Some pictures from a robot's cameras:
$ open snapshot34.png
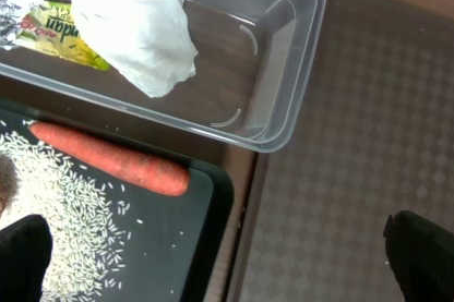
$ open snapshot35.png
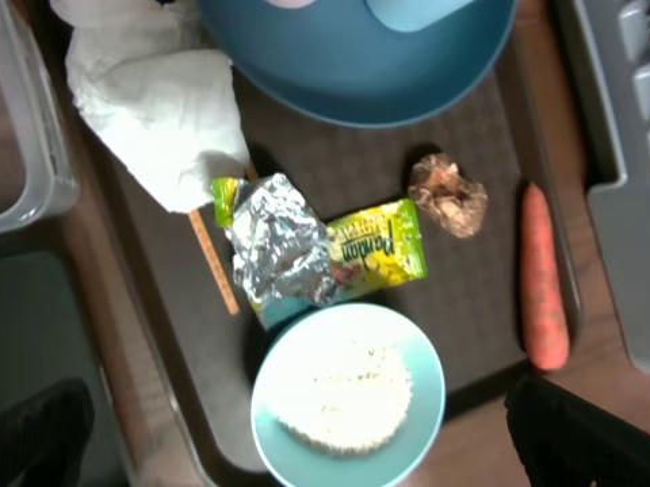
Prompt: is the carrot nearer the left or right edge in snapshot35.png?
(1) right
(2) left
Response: (1)

